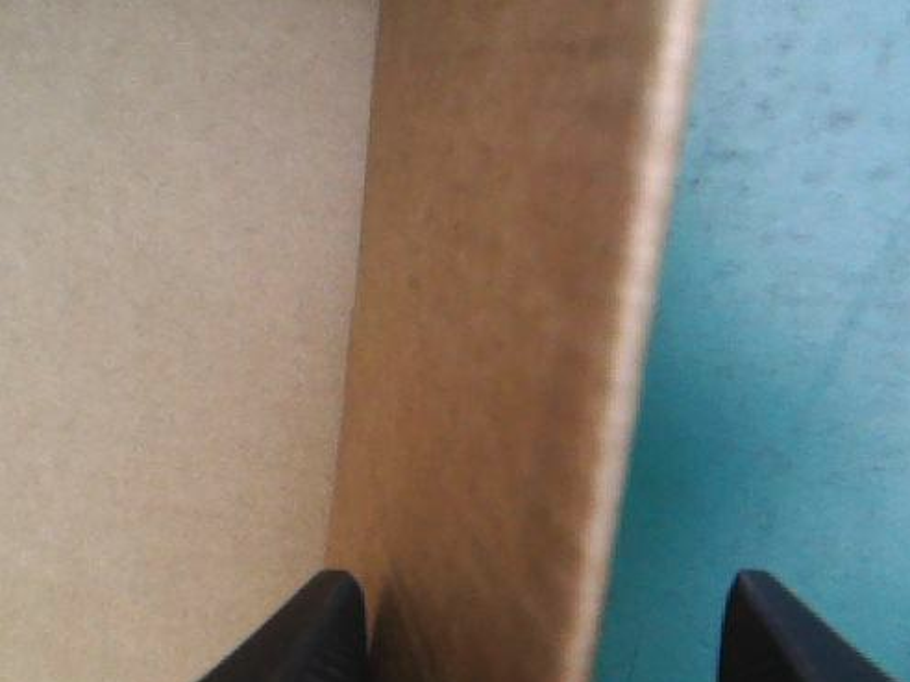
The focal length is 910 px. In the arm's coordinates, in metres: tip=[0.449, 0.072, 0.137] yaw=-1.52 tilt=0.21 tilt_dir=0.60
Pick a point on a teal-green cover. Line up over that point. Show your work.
Teal-green cover: at (862, 365)
Going straight down, the gripper lands at: (538, 636)
Offset right in the image ~ 0.053 m
Offset up in the image ~ 0.030 m
Image right, in the arm's axes = (cos(yaw), sin(yaw)) = (cos(-1.52), sin(-1.52)) = (0.051, -0.999)
Image up, in the arm's axes = (-sin(yaw), cos(yaw)) = (0.999, 0.051)
Move = offset right * image right + offset up * image up = 0.053 * (0.051, -0.999) + 0.030 * (0.999, 0.051) = (0.033, -0.051) m
Target = tip + move = (0.449, 0.072) + (0.033, -0.051) = (0.482, 0.021) m
Length of the move = sqrt(0.033**2 + (-0.051)**2) = 0.061 m
Already lined up (within 0.02 m)? 0.061 >= 0.02, so no
